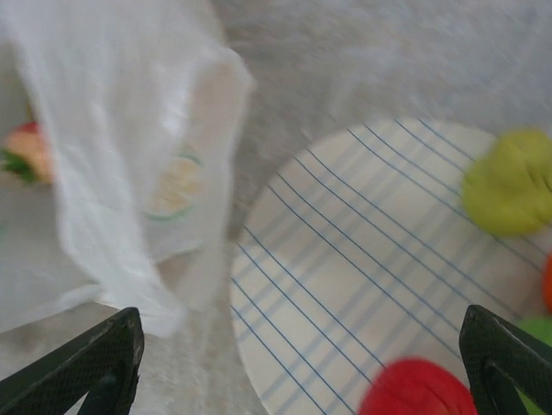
Input: If the red fruit at (415,389) got shoved away from the yellow-green fruit at (521,181), would it move to the right from the camera's view? Answer in JSON.
Output: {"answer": "no"}
Input: If the image is turned a quarter turn counterclockwise, does the red fruit at (415,389) end up lower or higher than the yellow-green fruit at (521,181)? Answer in JSON.
Output: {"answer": "lower"}
Input: Would the plate at (365,277) appear on the left or right if this photo were shown unmirrored? Answer in JSON.
Output: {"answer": "right"}
